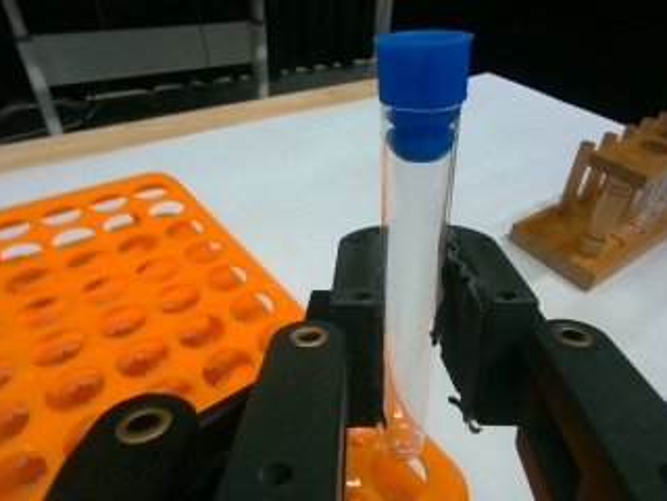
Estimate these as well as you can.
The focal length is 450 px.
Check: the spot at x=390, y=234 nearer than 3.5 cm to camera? No
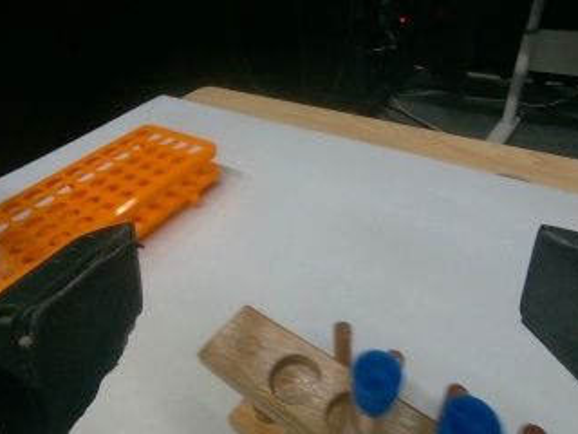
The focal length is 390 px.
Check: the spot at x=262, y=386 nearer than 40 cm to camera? Yes
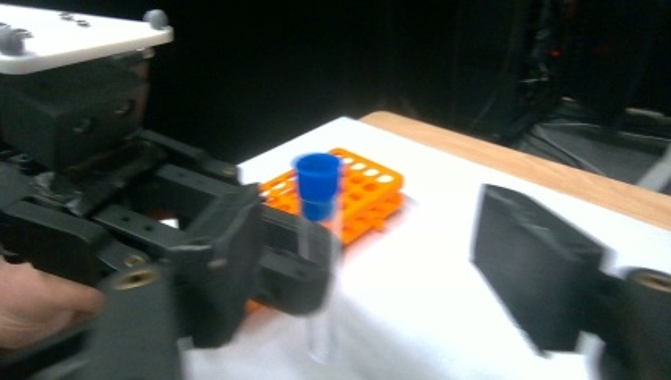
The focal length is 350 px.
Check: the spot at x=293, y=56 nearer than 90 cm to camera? No
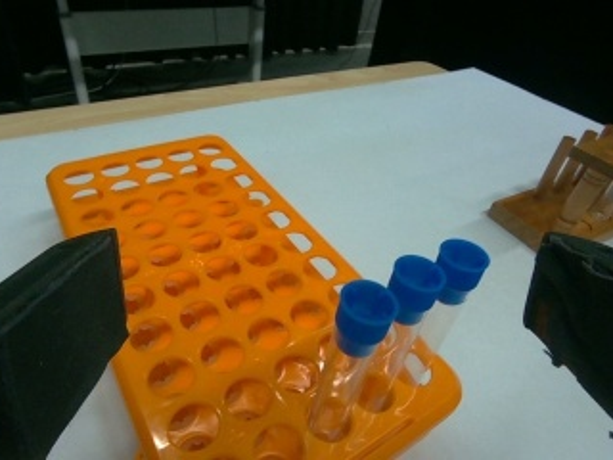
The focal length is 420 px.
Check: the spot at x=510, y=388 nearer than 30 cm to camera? Yes
